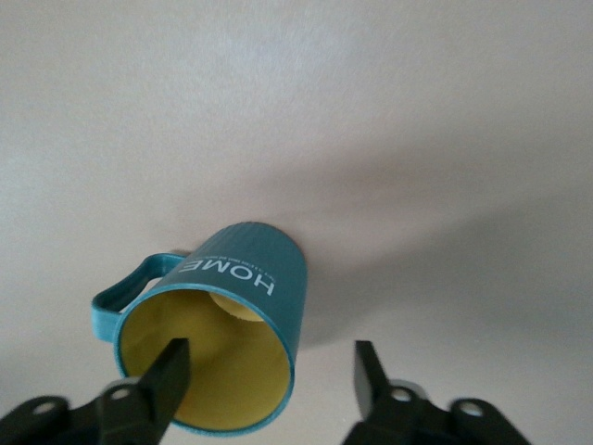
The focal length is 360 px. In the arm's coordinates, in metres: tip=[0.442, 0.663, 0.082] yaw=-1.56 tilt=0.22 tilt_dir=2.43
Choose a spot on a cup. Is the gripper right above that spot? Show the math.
Cup: pixel (232, 297)
Where the gripper would land: (299, 277)
Error right in the picture: about -0.016 m
Error up in the picture: about 0.032 m (measured parallel to the ground, though from here the point appears below the landing spot)
Picture right, in the arm's axes = (cos(yaw), sin(yaw)) = (cos(-1.56), sin(-1.56)) = (0.011, -1.000)
Picture up, in the arm's axes = (-sin(yaw), cos(yaw)) = (1.000, 0.011)
Move = error right * picture right + error up * picture up = -0.016 * (0.011, -1.000) + 0.032 * (1.000, 0.011) = (0.032, 0.016) m
Goal = tip + move = (0.442, 0.663) + (0.032, 0.016) = (0.474, 0.679) m
Length of the move = sqrt(0.032^2 + 0.016^2) = 0.036 m
Lined up (within 0.02 m)? 0.036 >= 0.02, so no
